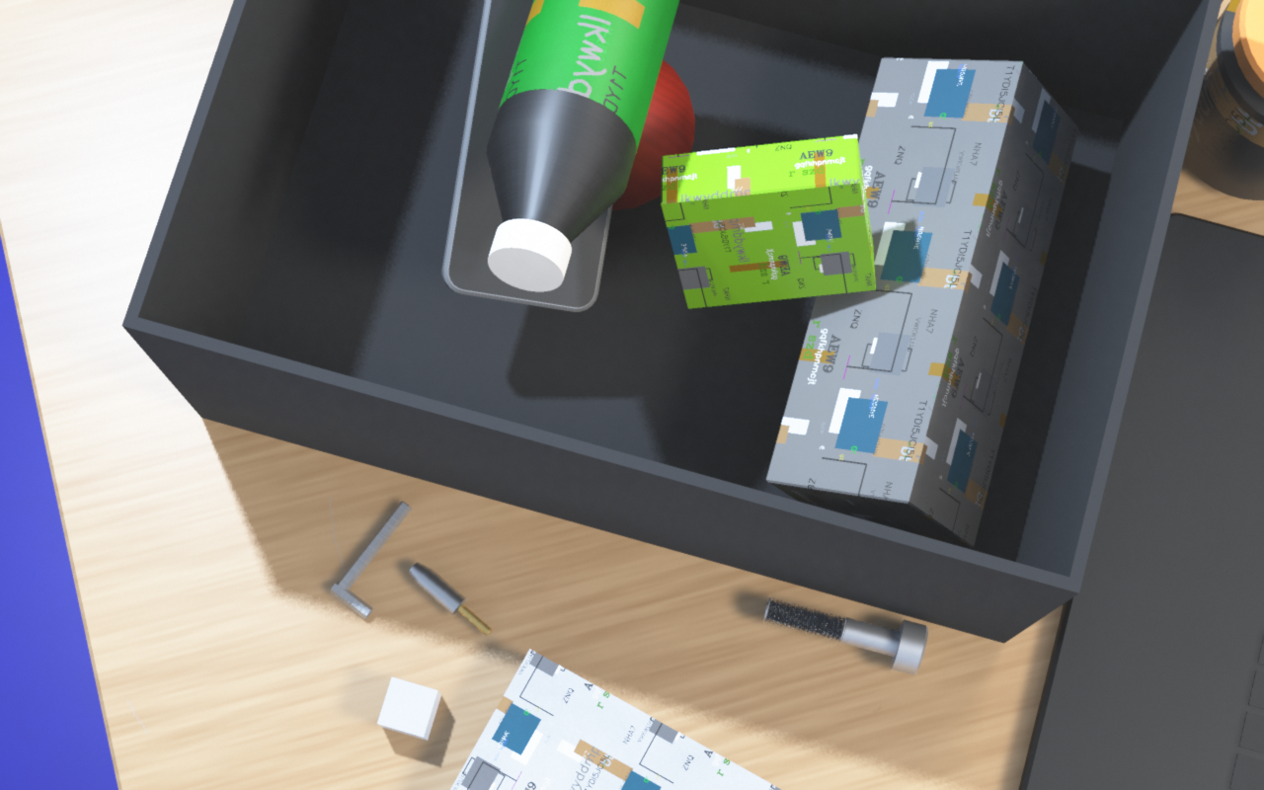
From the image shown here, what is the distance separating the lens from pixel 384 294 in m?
1.047

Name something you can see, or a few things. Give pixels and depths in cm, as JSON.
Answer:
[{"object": "hex key", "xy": [364, 560], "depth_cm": 101.7}, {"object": "plug", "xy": [444, 594], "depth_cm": 100.9}]

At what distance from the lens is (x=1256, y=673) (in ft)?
3.283

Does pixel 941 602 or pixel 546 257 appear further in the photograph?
pixel 941 602

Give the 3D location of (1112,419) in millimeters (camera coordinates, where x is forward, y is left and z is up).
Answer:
(865, -184, -9)

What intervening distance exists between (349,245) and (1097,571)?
0.374m

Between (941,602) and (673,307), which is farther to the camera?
(673,307)

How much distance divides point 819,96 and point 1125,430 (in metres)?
0.212

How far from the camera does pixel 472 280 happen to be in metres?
0.968

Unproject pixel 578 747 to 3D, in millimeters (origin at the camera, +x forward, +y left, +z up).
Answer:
(982, 23, -153)

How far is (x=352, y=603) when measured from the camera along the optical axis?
1.013m

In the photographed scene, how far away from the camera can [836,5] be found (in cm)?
103.1

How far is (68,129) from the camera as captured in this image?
1.067 metres

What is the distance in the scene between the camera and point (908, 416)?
94.4 centimetres

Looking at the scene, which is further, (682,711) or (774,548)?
(682,711)

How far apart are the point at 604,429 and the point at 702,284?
0.334 feet

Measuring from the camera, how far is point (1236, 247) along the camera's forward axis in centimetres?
104.5

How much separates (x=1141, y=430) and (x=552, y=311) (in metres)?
0.274
